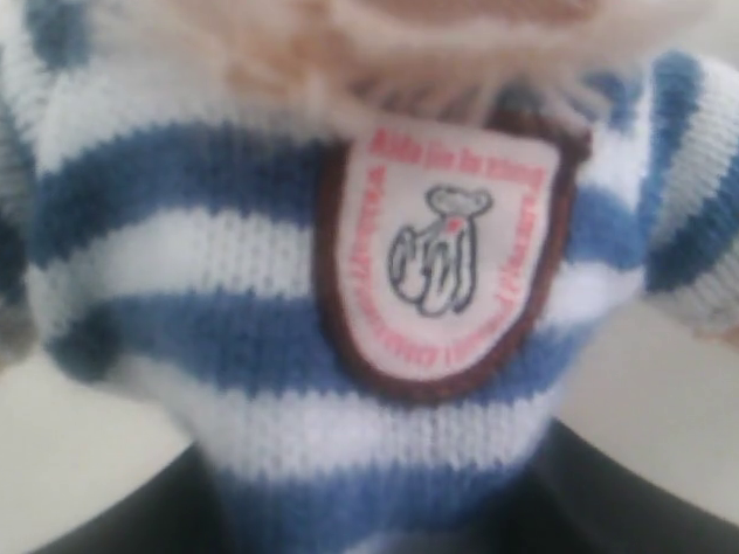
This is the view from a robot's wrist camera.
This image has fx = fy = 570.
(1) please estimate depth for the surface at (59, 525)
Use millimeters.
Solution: 241 mm
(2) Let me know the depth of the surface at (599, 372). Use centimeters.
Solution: 22 cm
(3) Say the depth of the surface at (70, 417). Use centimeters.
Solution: 24 cm
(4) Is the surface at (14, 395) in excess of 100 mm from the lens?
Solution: yes
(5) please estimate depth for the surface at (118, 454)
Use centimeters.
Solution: 24 cm
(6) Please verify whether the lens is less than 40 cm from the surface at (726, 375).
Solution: yes
